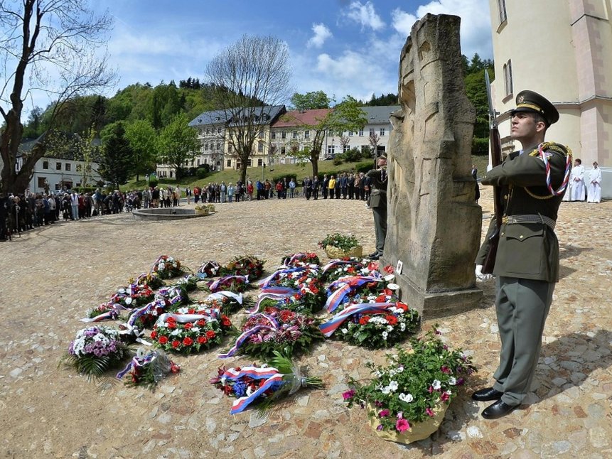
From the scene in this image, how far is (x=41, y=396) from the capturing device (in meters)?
4.99

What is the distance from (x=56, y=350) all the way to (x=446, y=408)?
5280 millimetres

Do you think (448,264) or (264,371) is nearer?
(264,371)

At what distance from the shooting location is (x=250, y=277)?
821 centimetres

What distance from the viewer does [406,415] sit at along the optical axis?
11.2 feet

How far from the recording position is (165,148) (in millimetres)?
74772

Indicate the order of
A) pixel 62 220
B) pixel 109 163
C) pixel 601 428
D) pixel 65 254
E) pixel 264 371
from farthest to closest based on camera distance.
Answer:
pixel 109 163, pixel 62 220, pixel 65 254, pixel 264 371, pixel 601 428

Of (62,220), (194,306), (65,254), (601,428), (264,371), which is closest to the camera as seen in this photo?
(601,428)

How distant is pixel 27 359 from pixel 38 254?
27.3ft

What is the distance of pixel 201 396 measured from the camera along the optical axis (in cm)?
465

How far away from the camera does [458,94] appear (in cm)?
539

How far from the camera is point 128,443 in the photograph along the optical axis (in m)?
4.09

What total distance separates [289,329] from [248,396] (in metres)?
1.09

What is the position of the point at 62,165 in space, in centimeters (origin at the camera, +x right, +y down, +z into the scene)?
(-4395, -1163, 7828)

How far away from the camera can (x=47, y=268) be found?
10.8 metres

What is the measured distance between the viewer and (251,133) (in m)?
39.6

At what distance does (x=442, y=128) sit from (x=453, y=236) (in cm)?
133

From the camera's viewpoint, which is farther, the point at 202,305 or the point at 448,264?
the point at 202,305

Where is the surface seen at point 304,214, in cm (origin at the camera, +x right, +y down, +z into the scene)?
(-6, -61, 1822)

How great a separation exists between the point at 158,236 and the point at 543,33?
61.5ft

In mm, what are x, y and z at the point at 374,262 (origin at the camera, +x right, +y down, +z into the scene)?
(1254, 608, 8020)

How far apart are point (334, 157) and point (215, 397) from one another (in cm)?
6291
